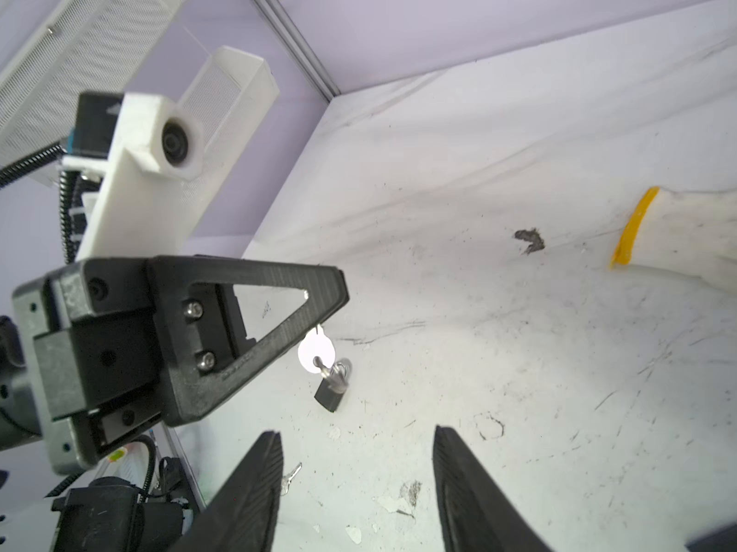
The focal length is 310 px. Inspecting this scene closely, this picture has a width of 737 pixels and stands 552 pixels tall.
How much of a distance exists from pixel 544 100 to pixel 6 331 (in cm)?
49.9

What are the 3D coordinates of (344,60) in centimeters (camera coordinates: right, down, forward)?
(-5.3, -43.4, 65.1)

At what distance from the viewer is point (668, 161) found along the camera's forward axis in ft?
0.905

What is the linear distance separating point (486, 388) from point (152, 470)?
49.8 cm

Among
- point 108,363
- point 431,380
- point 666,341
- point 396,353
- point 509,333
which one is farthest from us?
point 396,353

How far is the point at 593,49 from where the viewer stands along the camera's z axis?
0.364 meters

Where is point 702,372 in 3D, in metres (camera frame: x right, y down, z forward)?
(0.217, 0.059, 0.214)

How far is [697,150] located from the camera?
26.7 cm

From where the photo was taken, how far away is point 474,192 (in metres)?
0.375

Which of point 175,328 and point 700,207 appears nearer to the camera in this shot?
point 175,328

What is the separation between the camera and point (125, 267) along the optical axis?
117 mm

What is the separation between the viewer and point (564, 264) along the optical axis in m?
0.287

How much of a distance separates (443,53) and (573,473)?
0.575 metres

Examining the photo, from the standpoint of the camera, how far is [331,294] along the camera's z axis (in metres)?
0.131

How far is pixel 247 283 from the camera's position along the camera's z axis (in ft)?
0.421

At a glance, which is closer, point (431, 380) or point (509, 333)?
point (509, 333)

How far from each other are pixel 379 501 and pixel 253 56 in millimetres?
589
